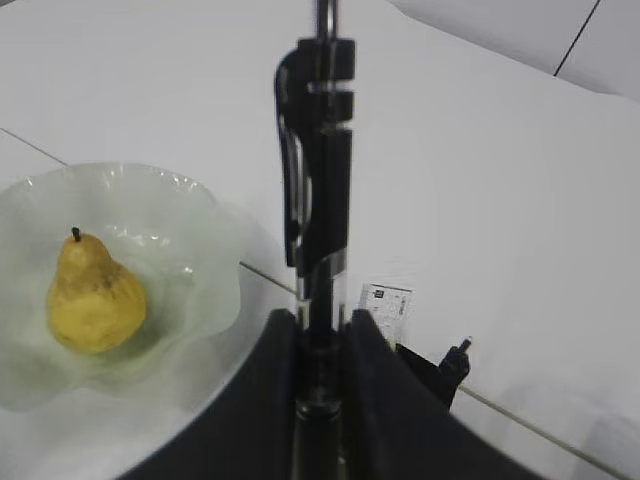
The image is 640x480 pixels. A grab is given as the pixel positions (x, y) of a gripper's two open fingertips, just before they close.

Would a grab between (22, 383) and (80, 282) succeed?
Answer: No

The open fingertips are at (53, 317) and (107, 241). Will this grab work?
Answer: Yes

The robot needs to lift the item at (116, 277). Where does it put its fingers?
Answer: [[34, 315], [119, 229]]

